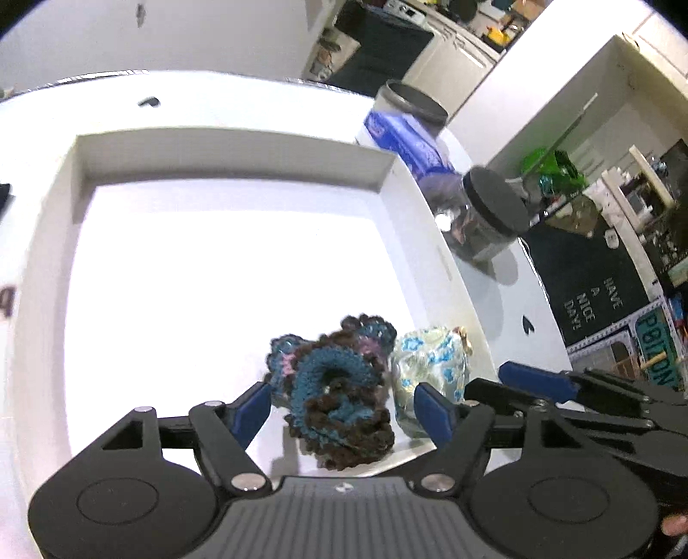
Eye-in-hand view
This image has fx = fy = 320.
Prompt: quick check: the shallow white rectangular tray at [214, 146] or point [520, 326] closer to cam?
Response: The shallow white rectangular tray at [214, 146]

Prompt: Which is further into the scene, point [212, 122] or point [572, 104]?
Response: Point [572, 104]

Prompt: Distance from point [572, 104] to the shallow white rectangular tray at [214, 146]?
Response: 173.5 centimetres

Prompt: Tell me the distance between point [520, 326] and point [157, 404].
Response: 38.9 centimetres

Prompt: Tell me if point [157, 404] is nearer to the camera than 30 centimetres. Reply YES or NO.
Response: YES

